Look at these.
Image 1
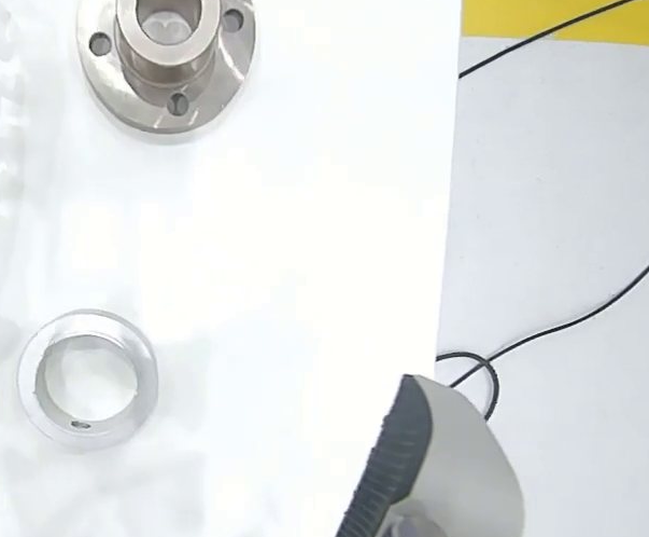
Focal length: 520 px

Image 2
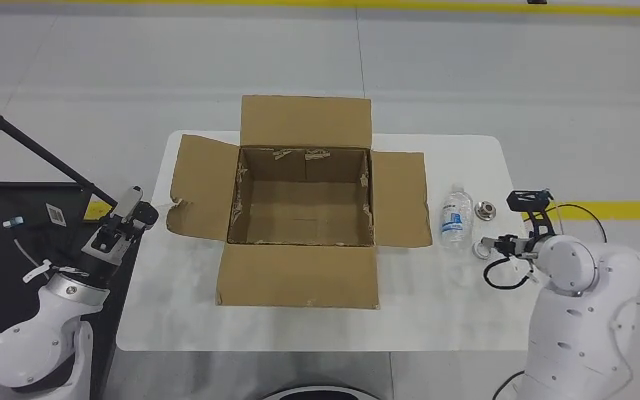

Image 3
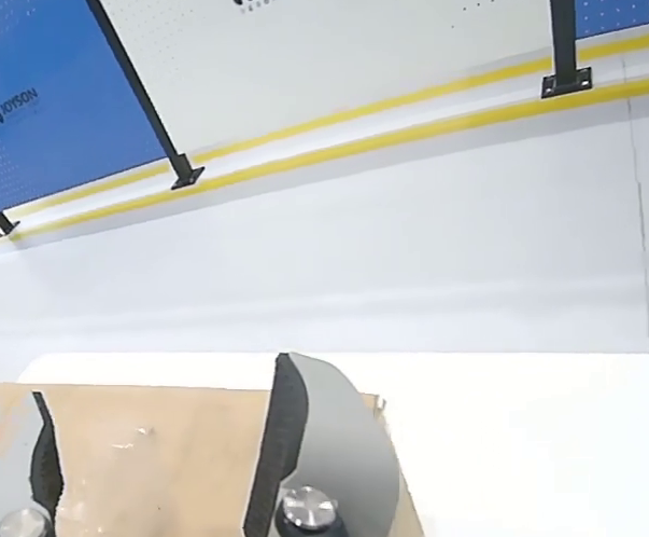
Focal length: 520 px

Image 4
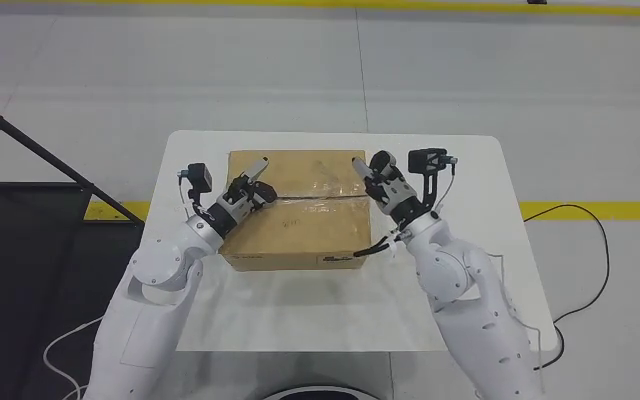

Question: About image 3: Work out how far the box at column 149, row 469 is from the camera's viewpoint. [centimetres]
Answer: 22.4 cm

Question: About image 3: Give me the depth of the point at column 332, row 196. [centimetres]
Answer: 196.5 cm

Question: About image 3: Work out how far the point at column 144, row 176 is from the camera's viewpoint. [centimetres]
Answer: 272.8 cm

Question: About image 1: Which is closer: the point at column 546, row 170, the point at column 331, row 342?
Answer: the point at column 331, row 342

